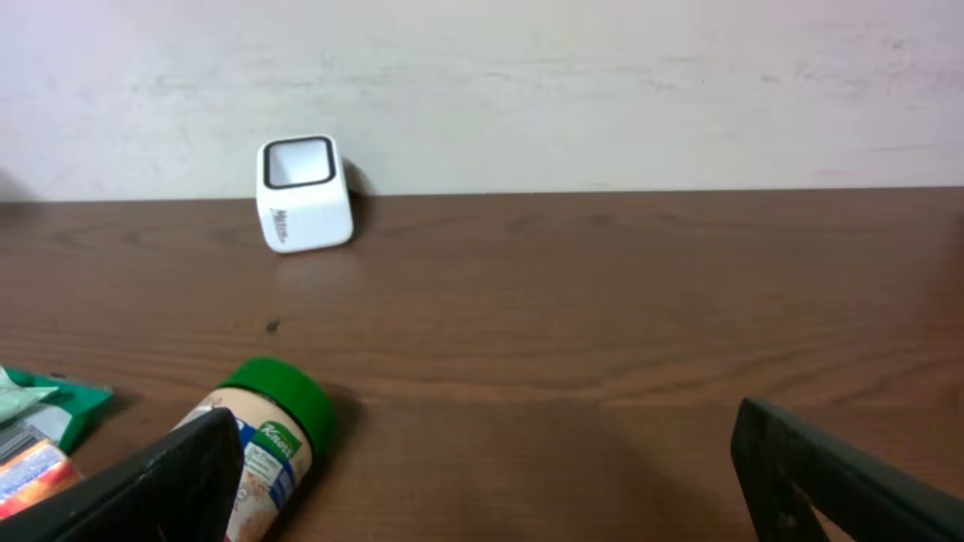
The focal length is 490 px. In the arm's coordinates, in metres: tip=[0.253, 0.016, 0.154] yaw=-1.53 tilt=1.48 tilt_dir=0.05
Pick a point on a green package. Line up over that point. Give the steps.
Green package: at (57, 419)
Going straight down, the gripper lands: below the image
Error right in the image ≈ -0.268 m
Error up in the image ≈ 0.145 m
Image right, in the arm's axes = (cos(yaw), sin(yaw)) = (cos(-1.53), sin(-1.53)) = (0.041, -0.999)
Image up, in the arm's axes = (-sin(yaw), cos(yaw)) = (0.999, 0.041)
Move = error right × image right + error up × image up = -0.268 × (0.041, -0.999) + 0.145 × (0.999, 0.041) = (0.134, 0.274) m
Target = tip + move = (0.253, 0.016) + (0.134, 0.274) = (0.387, 0.290) m
Length of the move = √(0.134² + 0.274²) = 0.305 m
Already lined up (within 0.02 m)? 0.305 ≥ 0.02, so no
